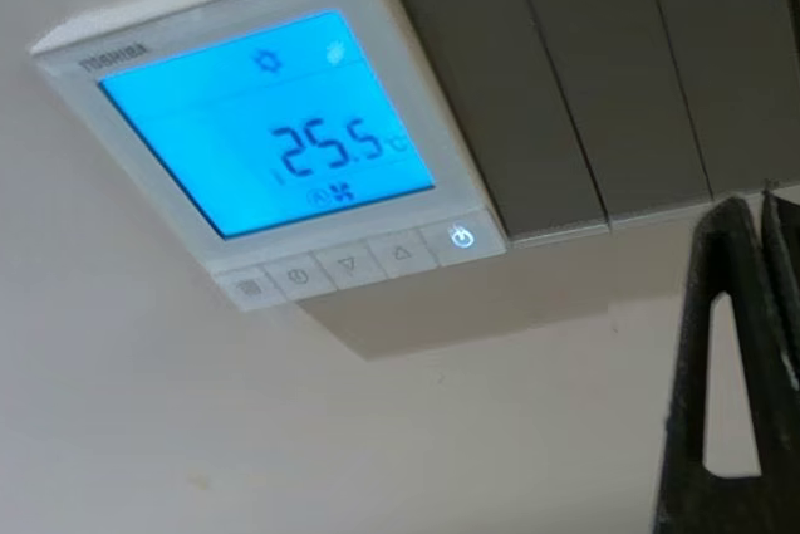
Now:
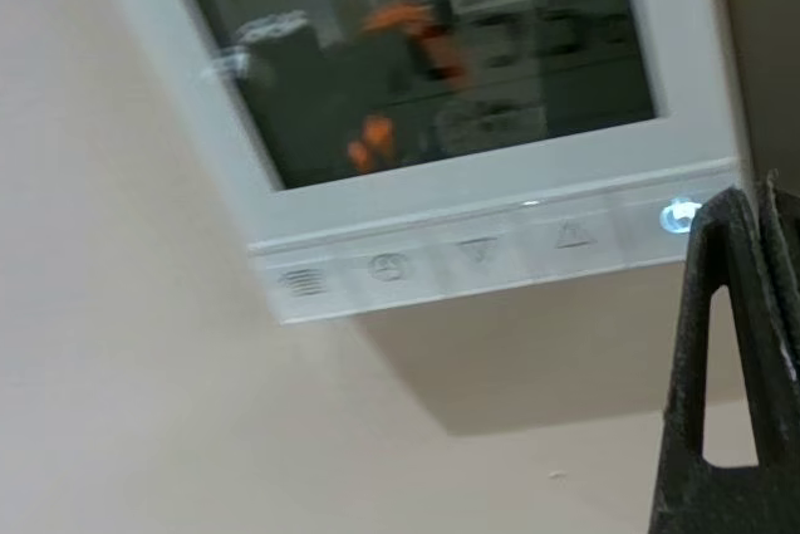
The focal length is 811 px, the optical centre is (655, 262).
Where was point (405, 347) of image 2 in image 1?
[326, 310]
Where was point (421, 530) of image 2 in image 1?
[363, 417]
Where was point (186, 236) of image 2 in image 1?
[174, 257]
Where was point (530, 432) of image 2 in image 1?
[418, 354]
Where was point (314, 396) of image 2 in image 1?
[275, 343]
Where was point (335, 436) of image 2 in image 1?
[294, 365]
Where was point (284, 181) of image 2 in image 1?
[225, 235]
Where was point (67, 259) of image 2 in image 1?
[102, 276]
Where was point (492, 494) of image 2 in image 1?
[403, 392]
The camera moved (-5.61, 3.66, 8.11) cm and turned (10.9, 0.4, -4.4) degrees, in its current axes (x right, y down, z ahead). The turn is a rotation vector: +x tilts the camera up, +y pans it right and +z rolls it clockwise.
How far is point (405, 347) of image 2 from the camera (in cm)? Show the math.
Same point in image 1: (326, 310)
Lens distortion: small
Corrected for the turn = (326, 310) rotated by (-10.9, -0.4, 4.4) degrees = (302, 442)
Shift in x = 302 - 405 = -103 px
Pixels from centre = 302 - 655 = -353 px
Depth = (focal length · move right - pixels from centre · move ahead) / shift = (811 · (-5.61) - (-353) · 8.11) / (-103) = (-4549.71 - (-2862.83)) / (-103) = -1686.88 / (-103) = 16.4 cm
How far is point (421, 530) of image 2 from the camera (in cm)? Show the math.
Same point in image 1: (363, 417)
Lens distortion: small
Corrected for the turn = (363, 417) rotated by (-10.9, -0.4, 4.4) degrees = (323, 560)
Shift in x = 323 - 421 = -98 px
Pixels from centre = 323 - 655 = -332 px
Depth = (focal length · move right - pixels from centre · move ahead) / shift = (811 · (-5.61) - (-332) · 8.11) / (-98) = (-4549.71 - (-2692.52)) / (-98) = -1857.19 / (-98) = 19.0 cm
